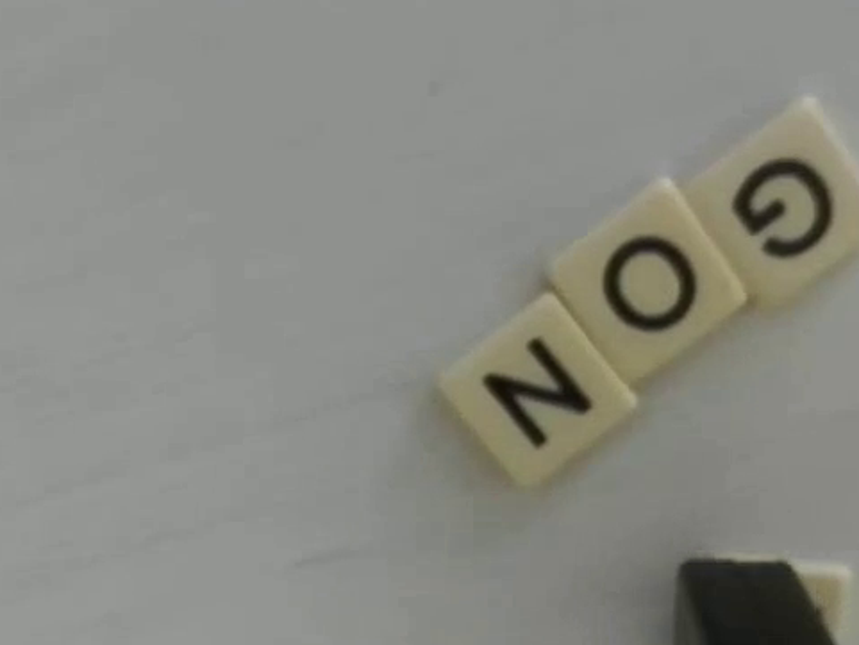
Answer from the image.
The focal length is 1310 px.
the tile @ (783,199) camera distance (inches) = 6.3
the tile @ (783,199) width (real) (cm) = 1.9
